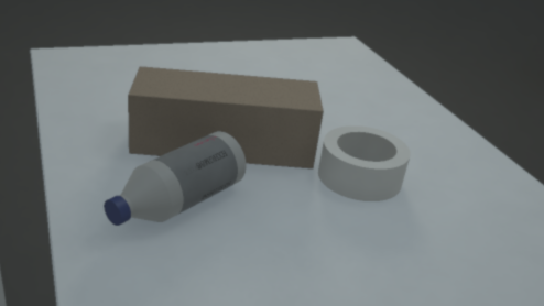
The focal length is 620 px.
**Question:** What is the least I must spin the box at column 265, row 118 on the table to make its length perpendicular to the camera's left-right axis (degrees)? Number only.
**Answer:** 85

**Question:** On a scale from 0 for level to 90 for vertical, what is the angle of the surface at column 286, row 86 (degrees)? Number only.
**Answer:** 0

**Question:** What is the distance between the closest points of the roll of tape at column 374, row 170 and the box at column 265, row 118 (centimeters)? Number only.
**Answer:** 0.7

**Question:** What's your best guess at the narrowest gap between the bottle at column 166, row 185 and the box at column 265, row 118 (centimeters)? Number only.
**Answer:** 2.4

